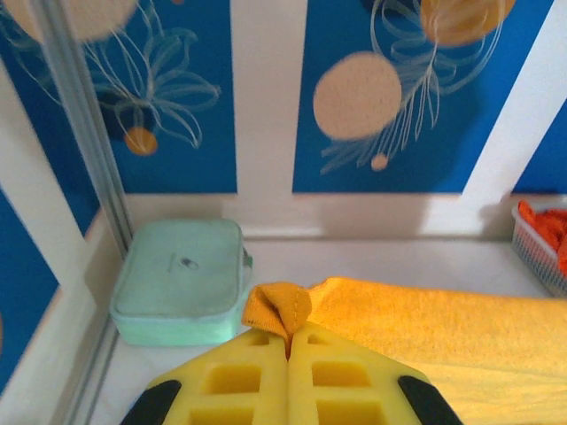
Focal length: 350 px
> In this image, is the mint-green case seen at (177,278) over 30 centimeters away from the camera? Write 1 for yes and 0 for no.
1
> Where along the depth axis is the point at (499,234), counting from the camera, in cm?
I'd say 90.6 centimeters.
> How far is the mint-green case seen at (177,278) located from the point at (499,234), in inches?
31.8 inches
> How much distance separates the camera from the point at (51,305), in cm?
Looks like 55.4 centimeters.
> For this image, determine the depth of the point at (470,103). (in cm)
The point at (470,103) sits about 68.8 centimeters away.
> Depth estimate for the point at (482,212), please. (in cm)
Its depth is about 87.6 centimeters.
